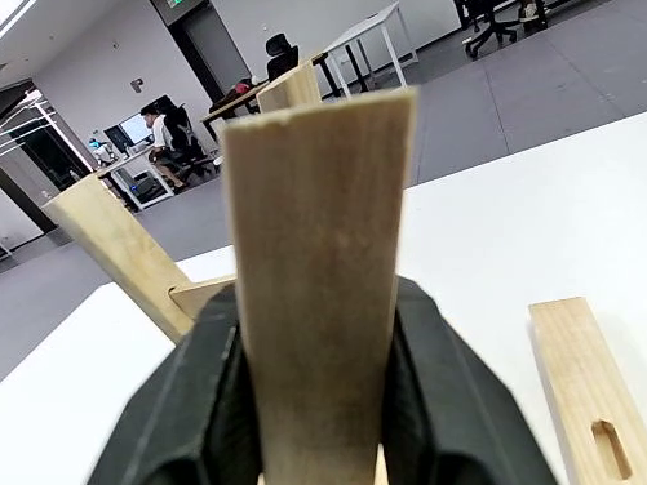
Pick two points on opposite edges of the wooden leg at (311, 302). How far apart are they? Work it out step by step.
Actual size: about 2.4 cm
Edges: (239, 302), (393, 302)
Size in pixels = 393 - 239 = 154 px
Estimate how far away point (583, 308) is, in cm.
25.1
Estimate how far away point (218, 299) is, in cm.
7.4
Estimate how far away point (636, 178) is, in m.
0.35
